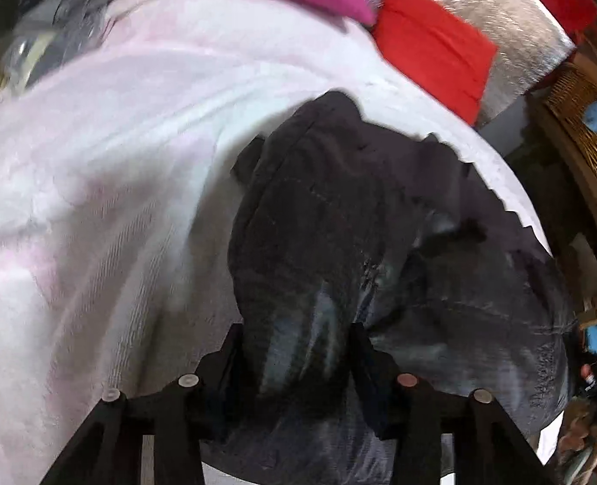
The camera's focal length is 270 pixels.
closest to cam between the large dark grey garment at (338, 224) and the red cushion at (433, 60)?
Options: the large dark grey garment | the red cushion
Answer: the large dark grey garment
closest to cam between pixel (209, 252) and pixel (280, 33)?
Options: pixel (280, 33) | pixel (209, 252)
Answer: pixel (209, 252)
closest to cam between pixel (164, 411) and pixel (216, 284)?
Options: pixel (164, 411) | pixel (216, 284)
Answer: pixel (164, 411)
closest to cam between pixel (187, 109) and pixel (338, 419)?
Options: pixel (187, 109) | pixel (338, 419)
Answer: pixel (338, 419)
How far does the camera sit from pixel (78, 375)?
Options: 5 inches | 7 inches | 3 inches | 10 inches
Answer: 3 inches
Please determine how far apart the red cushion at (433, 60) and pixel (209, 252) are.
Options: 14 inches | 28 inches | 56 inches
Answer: 28 inches
